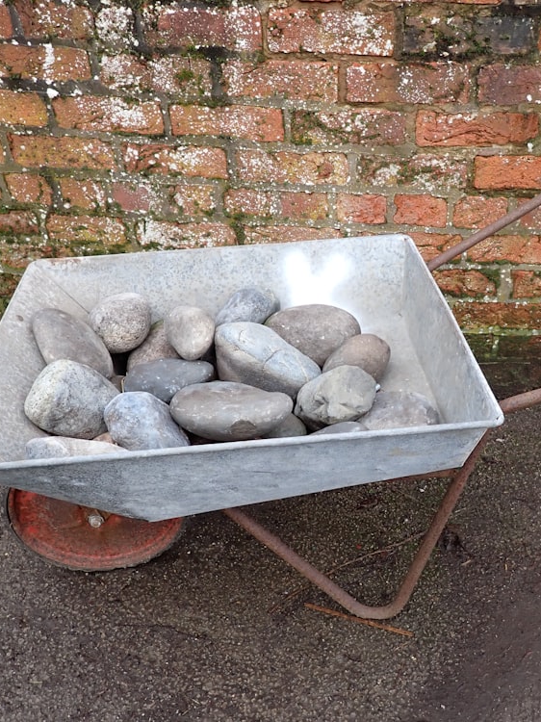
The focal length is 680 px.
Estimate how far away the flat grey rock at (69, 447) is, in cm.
113.4
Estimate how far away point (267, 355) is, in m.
1.313
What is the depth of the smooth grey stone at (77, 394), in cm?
120.6
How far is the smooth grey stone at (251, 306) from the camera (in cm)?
146.1
